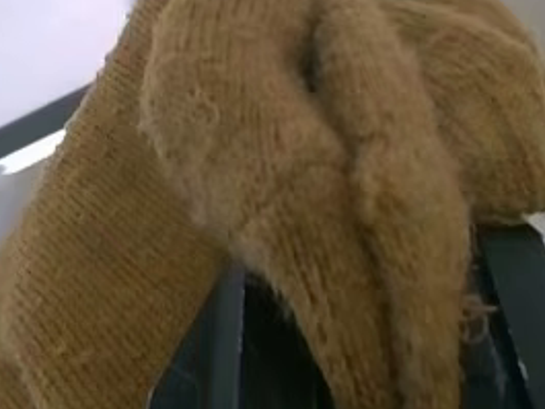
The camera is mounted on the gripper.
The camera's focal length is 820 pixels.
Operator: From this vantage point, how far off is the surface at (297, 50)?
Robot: 0.080 meters.
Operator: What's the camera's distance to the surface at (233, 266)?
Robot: 0.074 meters.
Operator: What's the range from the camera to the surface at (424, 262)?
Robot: 0.064 meters.
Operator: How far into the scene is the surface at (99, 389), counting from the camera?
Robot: 0.091 meters.
